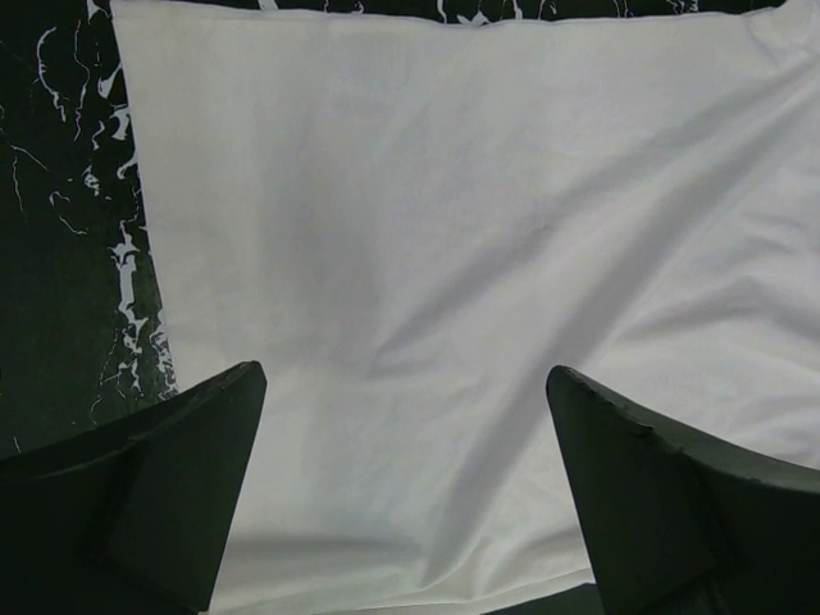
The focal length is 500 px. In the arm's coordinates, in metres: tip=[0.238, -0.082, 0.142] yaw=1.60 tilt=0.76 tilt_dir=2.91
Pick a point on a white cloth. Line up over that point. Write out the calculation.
White cloth: pixel (414, 214)
Going straight down, the gripper lands at: (350, 314)
Offset right in the picture: about 0.036 m
Offset up in the picture: about 0.055 m
Picture right, in the arm's axes = (cos(yaw), sin(yaw)) = (cos(1.60), sin(1.60)) = (-0.029, 1.000)
Picture up, in the arm's axes = (-sin(yaw), cos(yaw)) = (-1.000, -0.029)
Move = offset right * picture right + offset up * picture up = 0.036 * (-0.029, 1.000) + 0.055 * (-1.000, -0.029) = (-0.056, 0.034) m
Goal = tip + move = (0.238, -0.082) + (-0.056, 0.034) = (0.182, -0.048) m
Length of the move = sqrt((-0.056)^2 + 0.034^2) = 0.066 m
Lined up already (within 0.02 m)? 0.066 >= 0.02, so no
